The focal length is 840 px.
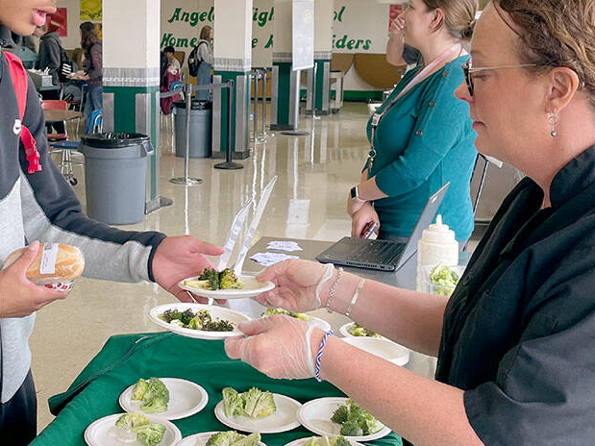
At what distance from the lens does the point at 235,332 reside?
1.62 meters

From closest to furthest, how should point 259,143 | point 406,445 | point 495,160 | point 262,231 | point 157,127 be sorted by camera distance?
point 495,160 → point 406,445 → point 262,231 → point 157,127 → point 259,143

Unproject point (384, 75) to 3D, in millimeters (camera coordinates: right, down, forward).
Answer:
(2192, -3781, 21899)

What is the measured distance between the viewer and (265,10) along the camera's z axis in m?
22.9

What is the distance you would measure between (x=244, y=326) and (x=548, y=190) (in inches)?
20.2

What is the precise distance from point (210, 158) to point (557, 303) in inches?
411

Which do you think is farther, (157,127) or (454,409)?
(157,127)

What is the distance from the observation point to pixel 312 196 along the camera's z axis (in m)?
8.58

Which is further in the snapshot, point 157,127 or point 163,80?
point 163,80

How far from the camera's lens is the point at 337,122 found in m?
16.7

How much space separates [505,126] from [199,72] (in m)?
11.4

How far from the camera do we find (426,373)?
207cm

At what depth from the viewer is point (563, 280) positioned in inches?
43.9

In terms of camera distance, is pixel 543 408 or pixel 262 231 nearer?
pixel 543 408

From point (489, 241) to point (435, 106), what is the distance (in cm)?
166

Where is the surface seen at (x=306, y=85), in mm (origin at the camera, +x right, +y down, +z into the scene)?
(165, -2908, 17816)

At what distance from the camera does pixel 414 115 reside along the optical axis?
310 cm

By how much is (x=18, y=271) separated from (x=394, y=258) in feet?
4.86

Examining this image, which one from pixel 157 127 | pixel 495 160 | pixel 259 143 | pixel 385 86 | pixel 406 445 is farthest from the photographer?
pixel 385 86

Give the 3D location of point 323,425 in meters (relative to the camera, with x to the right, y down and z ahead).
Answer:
(0.05, 0.39, 1.69)

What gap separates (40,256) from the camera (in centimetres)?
134

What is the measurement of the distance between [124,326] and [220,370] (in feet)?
8.97

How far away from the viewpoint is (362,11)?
21.7 meters
